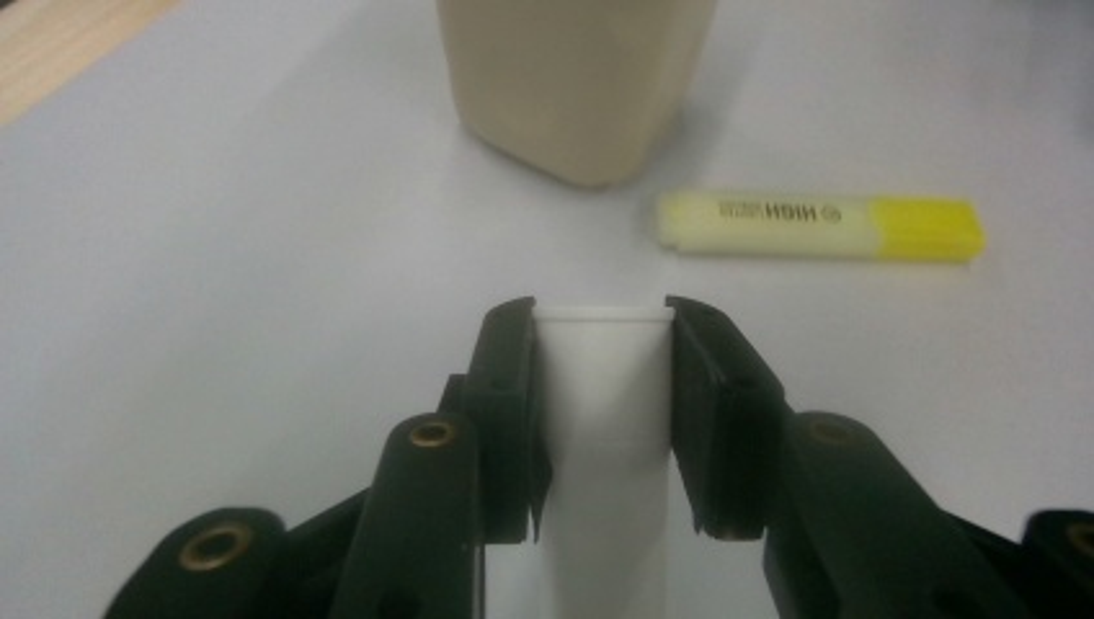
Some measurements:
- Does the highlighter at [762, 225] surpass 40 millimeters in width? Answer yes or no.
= no
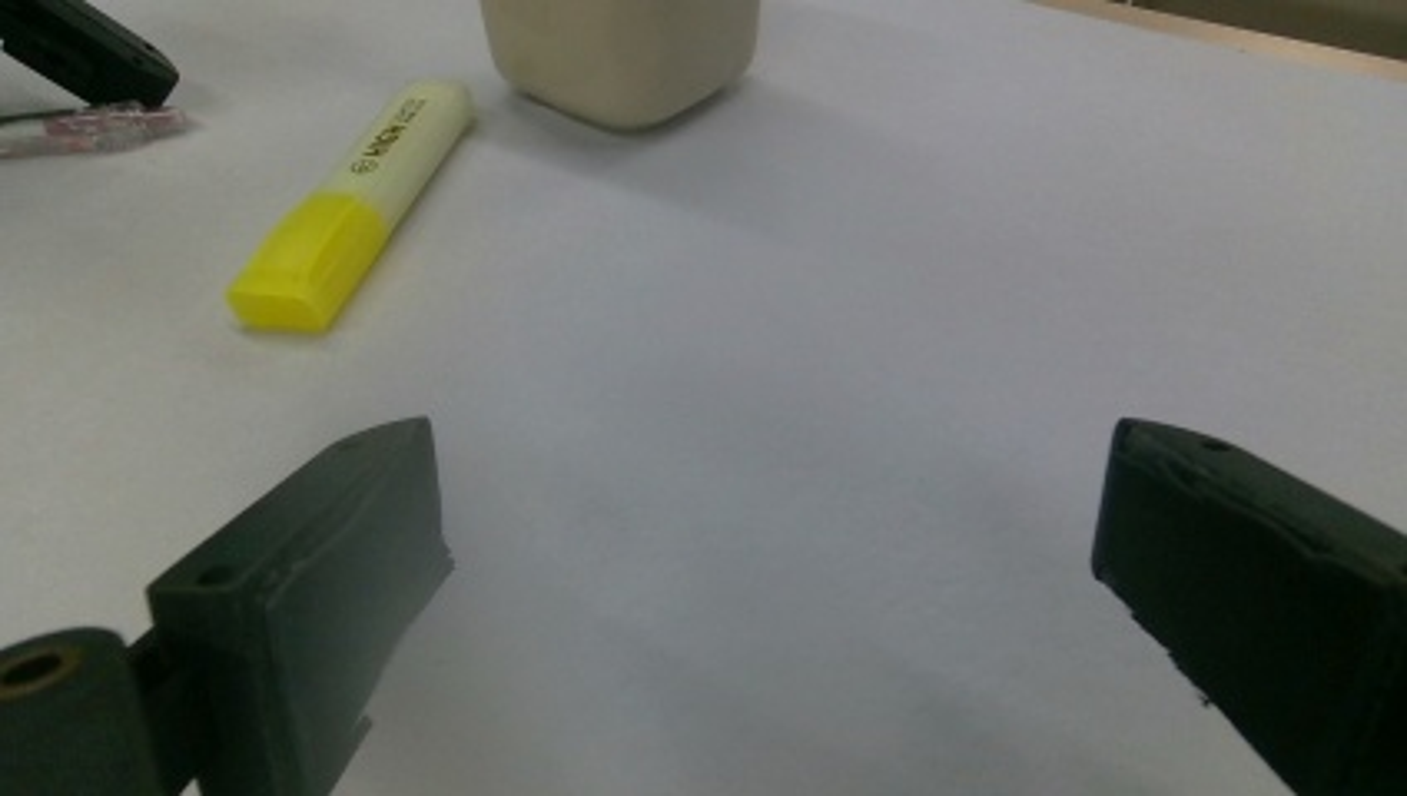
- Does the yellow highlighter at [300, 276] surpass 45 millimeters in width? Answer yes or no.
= no
